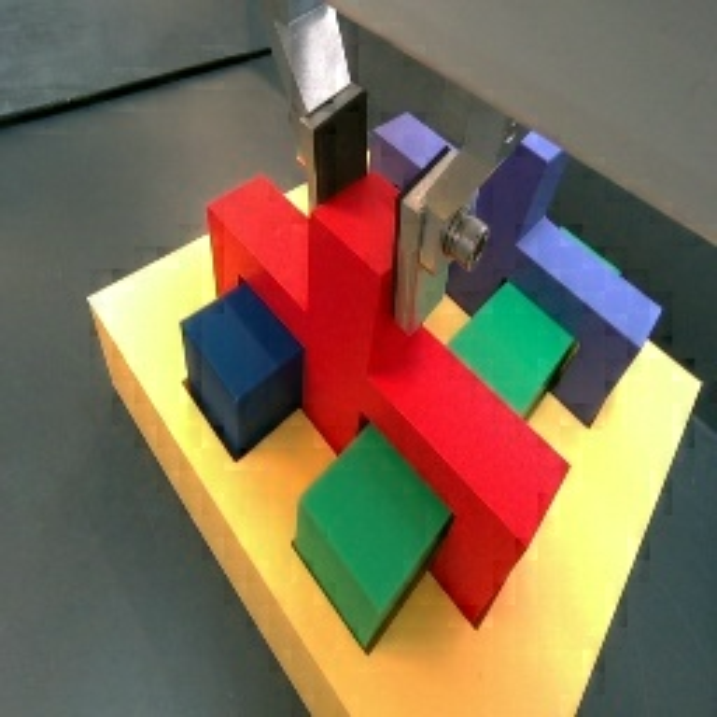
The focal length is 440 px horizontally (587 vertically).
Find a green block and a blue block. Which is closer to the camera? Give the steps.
Green block: pixel (371, 527), depth ≈ 13.9 cm
Blue block: pixel (245, 368), depth ≈ 16.2 cm
Depths: 13.9 < 16.2
Closer to the camera: green block
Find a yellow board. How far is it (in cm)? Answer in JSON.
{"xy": [536, 651], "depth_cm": 15.5}
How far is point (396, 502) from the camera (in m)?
0.145
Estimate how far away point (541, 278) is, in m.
0.203
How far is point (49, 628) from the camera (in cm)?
18.2
